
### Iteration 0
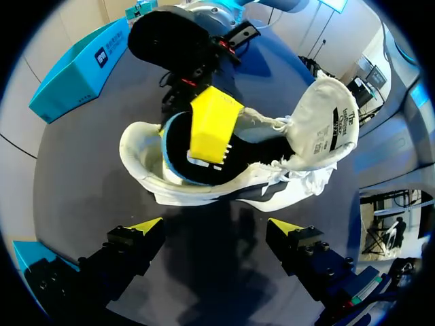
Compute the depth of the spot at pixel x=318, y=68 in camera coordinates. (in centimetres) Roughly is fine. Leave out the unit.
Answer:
135

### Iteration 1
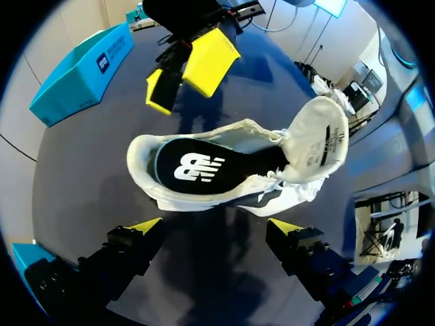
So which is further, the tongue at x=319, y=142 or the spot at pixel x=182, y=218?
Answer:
spot at pixel x=182, y=218
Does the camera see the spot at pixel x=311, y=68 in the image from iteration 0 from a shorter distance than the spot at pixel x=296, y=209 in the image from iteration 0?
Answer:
no
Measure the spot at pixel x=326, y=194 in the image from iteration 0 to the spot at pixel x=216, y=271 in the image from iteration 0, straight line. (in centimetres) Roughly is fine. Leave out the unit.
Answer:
24
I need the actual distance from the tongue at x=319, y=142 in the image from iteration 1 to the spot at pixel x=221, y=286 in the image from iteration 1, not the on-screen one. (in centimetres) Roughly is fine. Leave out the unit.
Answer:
24
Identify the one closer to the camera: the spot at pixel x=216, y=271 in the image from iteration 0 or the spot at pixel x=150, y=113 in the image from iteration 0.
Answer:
spot at pixel x=216, y=271 in the image from iteration 0
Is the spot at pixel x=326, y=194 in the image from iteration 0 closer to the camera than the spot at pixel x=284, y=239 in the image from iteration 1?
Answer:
no
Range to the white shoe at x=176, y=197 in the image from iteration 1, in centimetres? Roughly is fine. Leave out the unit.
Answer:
13
